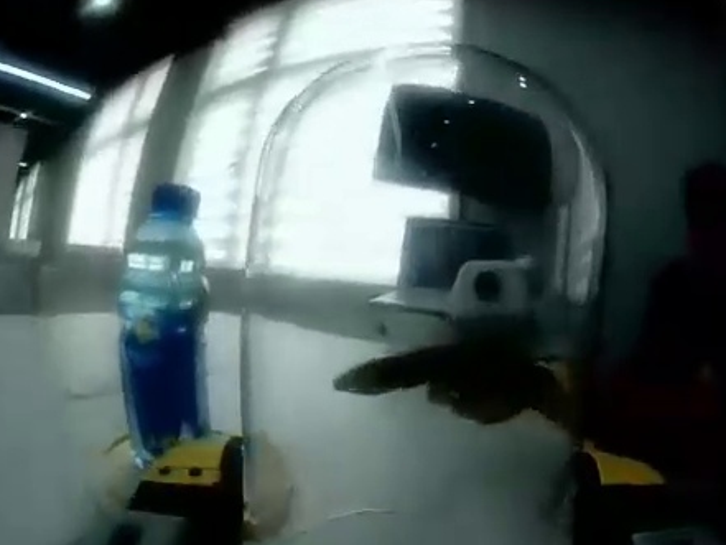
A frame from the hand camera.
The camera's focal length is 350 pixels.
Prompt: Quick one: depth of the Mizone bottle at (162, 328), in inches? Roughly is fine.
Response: about 8 inches

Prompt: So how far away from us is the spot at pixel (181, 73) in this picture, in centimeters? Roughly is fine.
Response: about 246 centimeters

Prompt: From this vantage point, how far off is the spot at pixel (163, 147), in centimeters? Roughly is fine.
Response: about 233 centimeters

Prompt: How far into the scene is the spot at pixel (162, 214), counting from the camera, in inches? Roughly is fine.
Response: about 8 inches

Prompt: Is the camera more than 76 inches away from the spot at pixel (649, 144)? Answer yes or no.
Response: no

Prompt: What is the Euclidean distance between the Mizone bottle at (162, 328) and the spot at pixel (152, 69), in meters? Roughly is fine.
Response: about 4.12 meters

